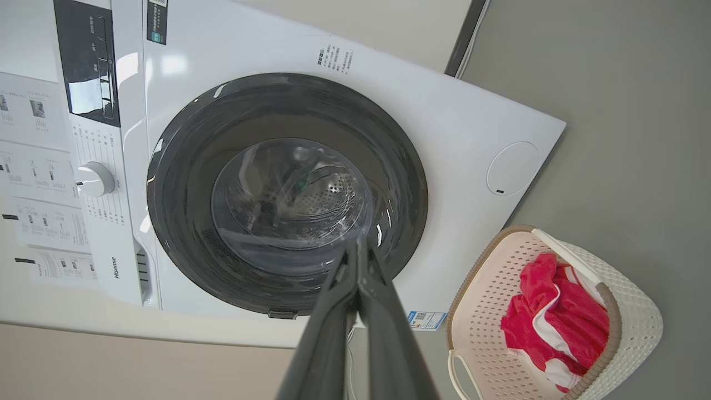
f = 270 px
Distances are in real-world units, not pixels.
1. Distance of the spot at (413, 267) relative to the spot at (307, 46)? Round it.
19 in
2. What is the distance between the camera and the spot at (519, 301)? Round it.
20 in
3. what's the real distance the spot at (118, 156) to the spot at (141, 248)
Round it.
8 in
